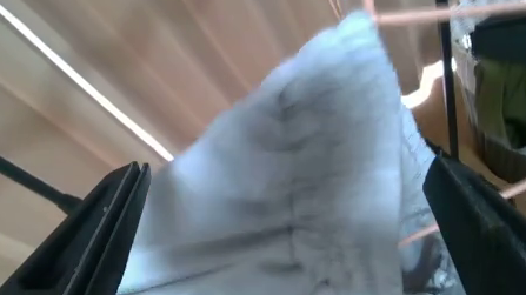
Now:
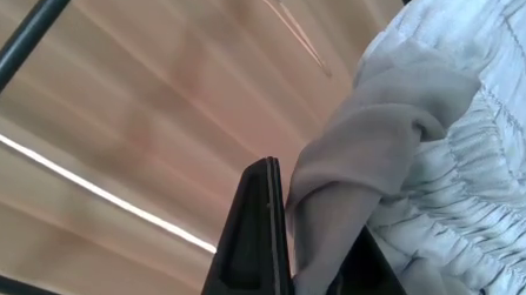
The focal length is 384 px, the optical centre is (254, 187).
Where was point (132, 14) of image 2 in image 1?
out of view
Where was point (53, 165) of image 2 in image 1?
[41, 43]
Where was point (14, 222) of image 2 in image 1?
out of view
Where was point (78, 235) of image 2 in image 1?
[54, 121]
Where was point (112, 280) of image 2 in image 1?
[79, 173]
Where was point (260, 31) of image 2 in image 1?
out of view
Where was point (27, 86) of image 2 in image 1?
out of view
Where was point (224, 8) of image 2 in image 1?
out of view
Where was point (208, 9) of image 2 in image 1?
out of view
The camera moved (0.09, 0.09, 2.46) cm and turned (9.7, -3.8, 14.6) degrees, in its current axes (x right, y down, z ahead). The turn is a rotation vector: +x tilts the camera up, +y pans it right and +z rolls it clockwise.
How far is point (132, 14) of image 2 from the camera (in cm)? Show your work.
Same point in image 1: out of view, so can't triangulate
Estimated depth ≈ 69.0 cm
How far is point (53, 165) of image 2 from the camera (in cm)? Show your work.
Same point in image 1: (41, 43)
Lens distortion: small
With the camera's turn undone = (41, 43) rotated by (-9.7, 3.8, -14.6) degrees = (61, 167)
Disparity in x = 61 - 53 = 8 px, too small to triangulate
Estimated depth ≈ 70.3 cm
